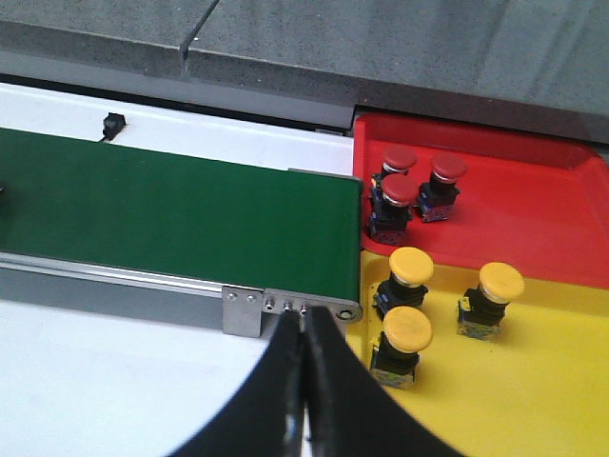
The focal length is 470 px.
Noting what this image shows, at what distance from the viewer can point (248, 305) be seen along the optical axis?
384 millimetres

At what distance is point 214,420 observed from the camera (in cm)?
7.0

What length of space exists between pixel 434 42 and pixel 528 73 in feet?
0.434

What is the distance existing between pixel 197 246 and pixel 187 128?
27.8 centimetres

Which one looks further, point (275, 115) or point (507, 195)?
point (275, 115)

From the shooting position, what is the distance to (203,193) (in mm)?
439

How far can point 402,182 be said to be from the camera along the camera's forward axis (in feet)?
1.530

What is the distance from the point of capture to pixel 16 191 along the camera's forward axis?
41.9cm

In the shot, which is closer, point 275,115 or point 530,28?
point 275,115

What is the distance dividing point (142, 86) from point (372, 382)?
634 mm

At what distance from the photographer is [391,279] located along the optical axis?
0.407 meters

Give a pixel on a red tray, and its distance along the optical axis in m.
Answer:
(542, 190), 0.600 m

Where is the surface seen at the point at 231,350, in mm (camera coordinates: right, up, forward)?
(-61, -116, 410)

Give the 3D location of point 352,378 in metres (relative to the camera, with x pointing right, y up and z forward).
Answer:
(0.009, -0.028, 0.081)

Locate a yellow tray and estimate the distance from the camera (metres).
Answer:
(533, 390), 0.406 metres

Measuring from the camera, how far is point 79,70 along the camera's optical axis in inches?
24.81

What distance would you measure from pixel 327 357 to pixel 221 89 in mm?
582

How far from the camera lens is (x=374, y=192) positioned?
0.524 meters

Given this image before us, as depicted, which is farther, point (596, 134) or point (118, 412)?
point (596, 134)
